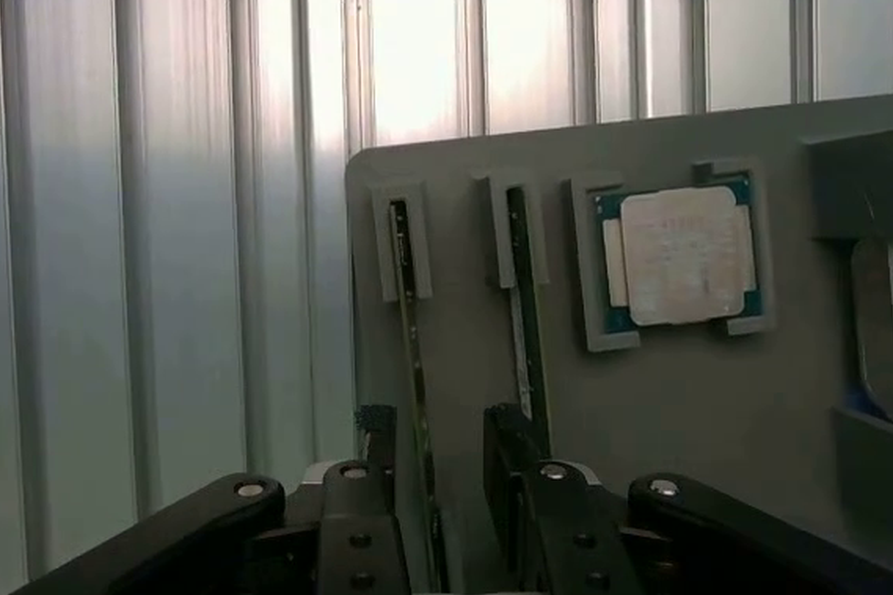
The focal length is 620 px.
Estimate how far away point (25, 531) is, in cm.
21.3
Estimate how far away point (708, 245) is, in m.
0.197
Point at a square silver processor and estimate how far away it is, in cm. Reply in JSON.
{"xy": [680, 264], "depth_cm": 19.7}
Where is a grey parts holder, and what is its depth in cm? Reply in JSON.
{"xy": [725, 410], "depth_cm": 21.1}
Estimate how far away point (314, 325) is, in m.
0.215
